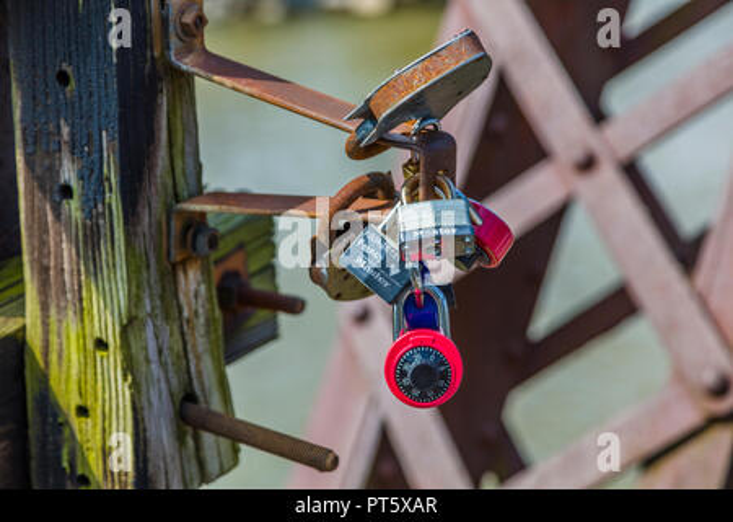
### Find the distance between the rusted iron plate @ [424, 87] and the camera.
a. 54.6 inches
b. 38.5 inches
b.

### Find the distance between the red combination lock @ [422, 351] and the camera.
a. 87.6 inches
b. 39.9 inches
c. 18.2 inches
b.

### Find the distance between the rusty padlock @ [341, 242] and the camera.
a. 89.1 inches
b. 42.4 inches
b.

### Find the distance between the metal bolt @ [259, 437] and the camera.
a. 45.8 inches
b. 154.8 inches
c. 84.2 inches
a.

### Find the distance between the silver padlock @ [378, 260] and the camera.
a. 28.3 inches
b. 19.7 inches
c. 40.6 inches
c.

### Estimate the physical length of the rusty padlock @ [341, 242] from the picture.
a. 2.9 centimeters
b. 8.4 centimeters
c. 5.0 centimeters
b.

